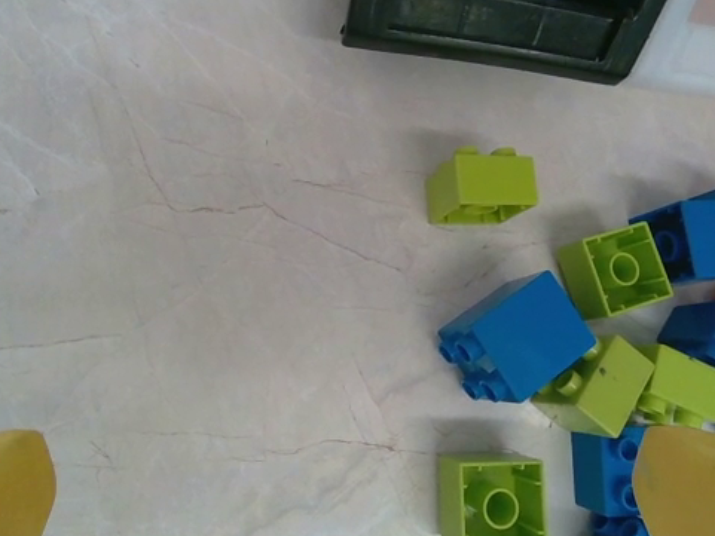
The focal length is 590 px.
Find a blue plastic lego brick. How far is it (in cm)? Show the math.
Position in the image: (522, 334)
Edges: (464, 376), (571, 304)
Apparent span = sqrt((571 - 464)**2 + (376 - 304)**2) = 129 px
True span ~ 4.8 cm
Depth = focal length * true span / apparent span = 590 * 4.8 / 129 = 22.0 cm
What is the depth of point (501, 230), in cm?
24.5
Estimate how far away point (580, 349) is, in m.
0.206
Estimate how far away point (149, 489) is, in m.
0.196
